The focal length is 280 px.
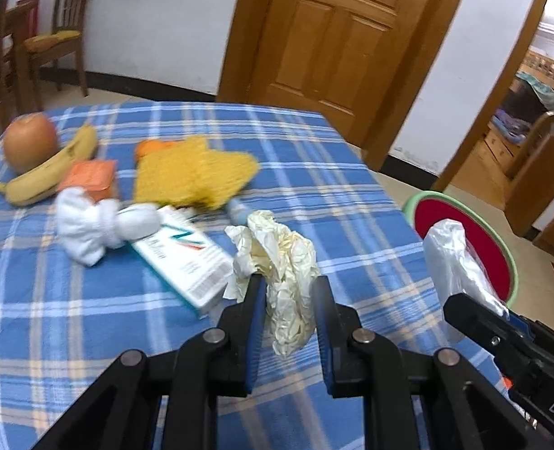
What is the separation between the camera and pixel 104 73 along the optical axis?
135.1cm

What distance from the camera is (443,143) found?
125.0cm

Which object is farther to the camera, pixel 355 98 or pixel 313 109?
pixel 313 109

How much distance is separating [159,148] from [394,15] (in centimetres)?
144.1

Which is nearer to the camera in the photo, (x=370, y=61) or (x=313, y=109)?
(x=370, y=61)

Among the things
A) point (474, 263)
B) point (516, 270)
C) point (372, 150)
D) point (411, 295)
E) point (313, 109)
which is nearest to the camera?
point (474, 263)

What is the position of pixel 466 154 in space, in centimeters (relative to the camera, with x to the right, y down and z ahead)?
(104.1, -38.0, 123.9)

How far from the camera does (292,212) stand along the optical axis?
287 mm

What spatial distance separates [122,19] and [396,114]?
1634mm

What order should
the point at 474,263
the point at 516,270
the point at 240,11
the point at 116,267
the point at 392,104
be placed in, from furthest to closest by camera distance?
the point at 392,104, the point at 240,11, the point at 516,270, the point at 116,267, the point at 474,263

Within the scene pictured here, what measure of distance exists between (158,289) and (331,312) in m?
0.152

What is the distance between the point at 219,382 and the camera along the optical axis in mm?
66

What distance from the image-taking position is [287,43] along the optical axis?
4.294 feet

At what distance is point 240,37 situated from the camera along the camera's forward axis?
3.670ft

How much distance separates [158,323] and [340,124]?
1.597m

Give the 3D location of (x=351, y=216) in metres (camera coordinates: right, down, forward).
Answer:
(0.084, -0.010, 0.306)

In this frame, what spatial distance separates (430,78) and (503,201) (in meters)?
1.549

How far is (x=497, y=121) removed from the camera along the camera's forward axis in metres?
2.796

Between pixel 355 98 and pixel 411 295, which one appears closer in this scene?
pixel 411 295

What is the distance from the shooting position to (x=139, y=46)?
1212 millimetres

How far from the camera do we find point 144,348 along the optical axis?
0.162m

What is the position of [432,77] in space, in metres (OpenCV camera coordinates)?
(0.730, -0.695, 1.031)

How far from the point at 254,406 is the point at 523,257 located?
6.771ft
